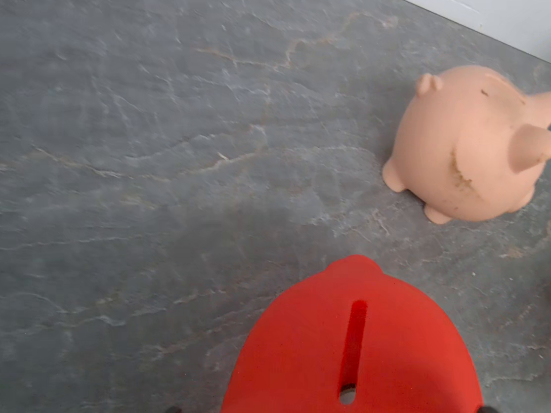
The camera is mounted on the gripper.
Measured in 3D, the distance from point 58,64 to point 23,285 is 13.4 cm.
The distance from the camera to point 488,207 comes out to 22.6 cm.
The picture puts point 53,141 at a depth of 22.0 cm.
Of point 479,8 and point 23,285, the more remote from the camera is point 479,8.
The distance from point 53,141 to point 479,8 is 55.5 cm.
In camera coordinates, point 89,294 has a depth of 18.9 cm.
